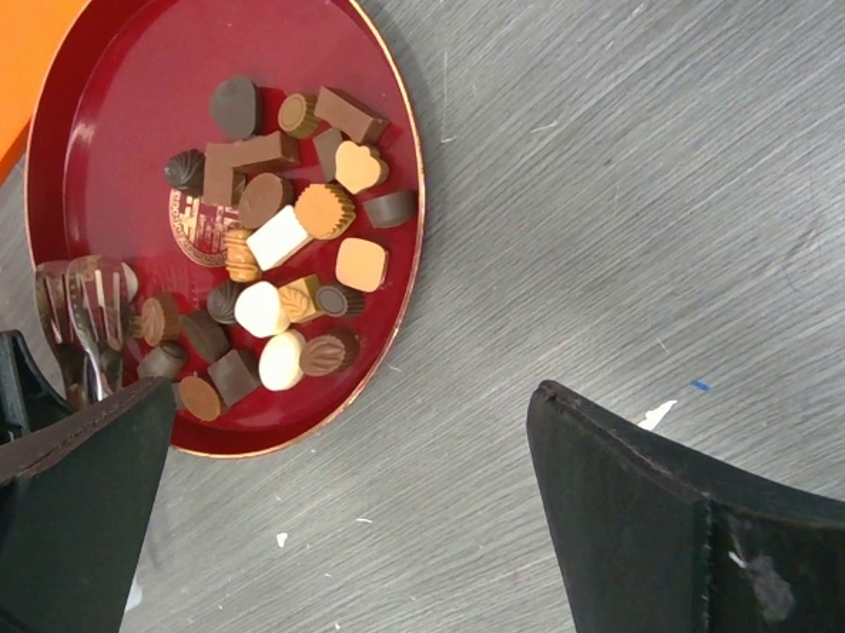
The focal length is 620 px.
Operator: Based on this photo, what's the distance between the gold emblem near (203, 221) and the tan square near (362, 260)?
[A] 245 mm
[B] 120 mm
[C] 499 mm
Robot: [B] 120 mm
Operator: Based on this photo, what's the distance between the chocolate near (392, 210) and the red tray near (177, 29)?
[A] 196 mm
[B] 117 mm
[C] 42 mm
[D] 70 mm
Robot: [A] 196 mm
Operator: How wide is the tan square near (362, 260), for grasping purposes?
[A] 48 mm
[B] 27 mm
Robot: [B] 27 mm
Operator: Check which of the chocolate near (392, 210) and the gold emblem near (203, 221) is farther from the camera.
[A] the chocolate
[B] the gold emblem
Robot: [B] the gold emblem
